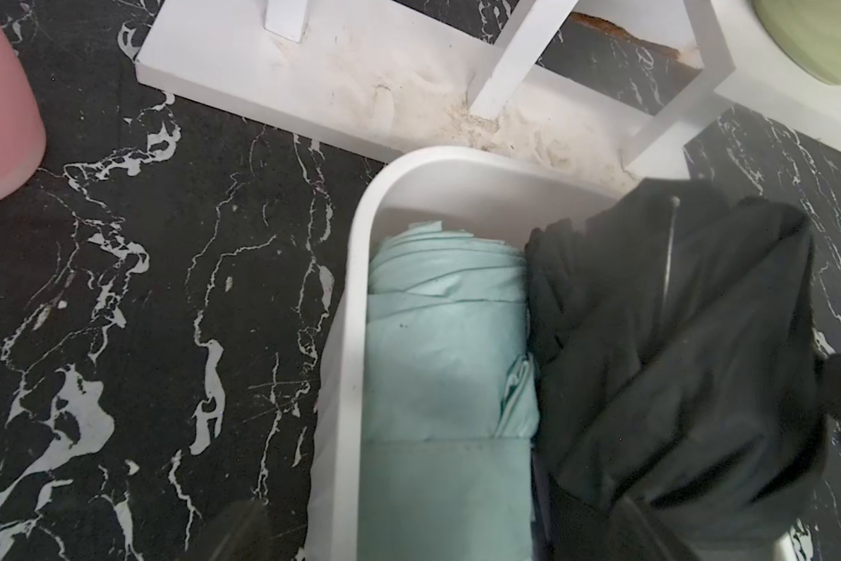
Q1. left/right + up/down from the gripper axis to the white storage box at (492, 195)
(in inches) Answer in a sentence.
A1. It's 0.8 inches to the right and 0.8 inches up in the gripper's frame.

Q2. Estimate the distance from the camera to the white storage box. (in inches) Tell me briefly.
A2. 7.8 inches, roughly.

